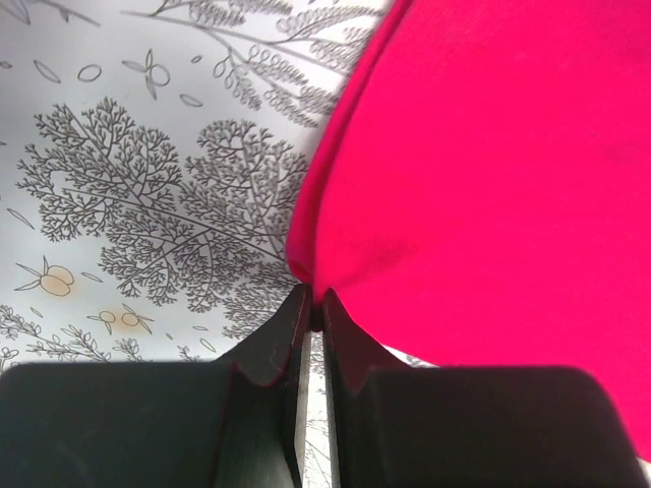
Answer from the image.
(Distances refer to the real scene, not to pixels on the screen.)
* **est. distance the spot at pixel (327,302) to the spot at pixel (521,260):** 8 cm
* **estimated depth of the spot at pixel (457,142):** 12 cm
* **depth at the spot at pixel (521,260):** 15 cm
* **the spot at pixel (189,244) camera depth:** 14 cm
